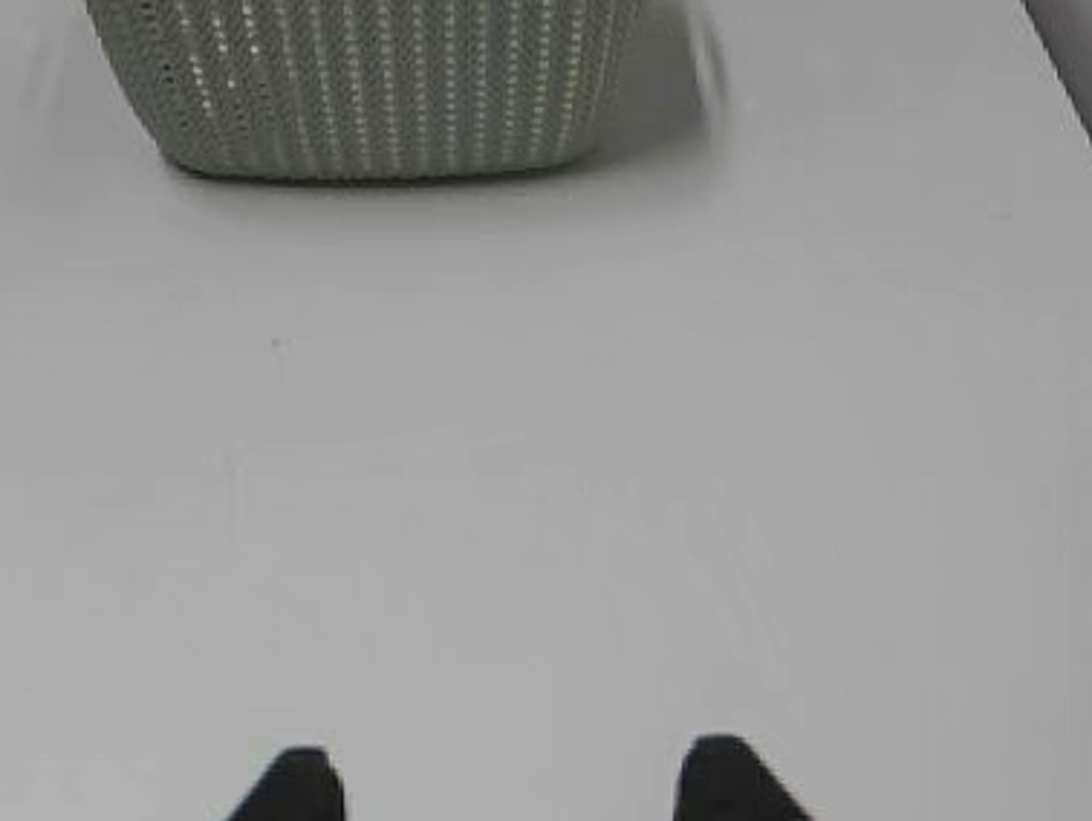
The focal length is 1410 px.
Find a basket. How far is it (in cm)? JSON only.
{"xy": [278, 50], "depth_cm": 48.8}
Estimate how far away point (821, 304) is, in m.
0.499
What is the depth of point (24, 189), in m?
0.534
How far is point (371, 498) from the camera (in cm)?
43.9
